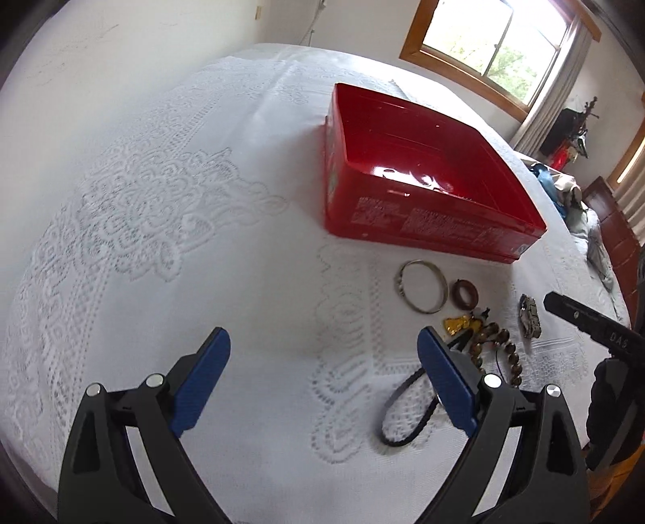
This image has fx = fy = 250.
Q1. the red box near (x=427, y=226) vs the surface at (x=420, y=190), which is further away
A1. red box near (x=427, y=226)

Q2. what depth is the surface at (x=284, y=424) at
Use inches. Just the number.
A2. 5.0

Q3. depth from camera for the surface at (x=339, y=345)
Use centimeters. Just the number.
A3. 16.2

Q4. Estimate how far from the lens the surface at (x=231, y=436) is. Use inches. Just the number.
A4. 4.6

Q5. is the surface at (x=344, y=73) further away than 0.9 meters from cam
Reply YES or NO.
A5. NO

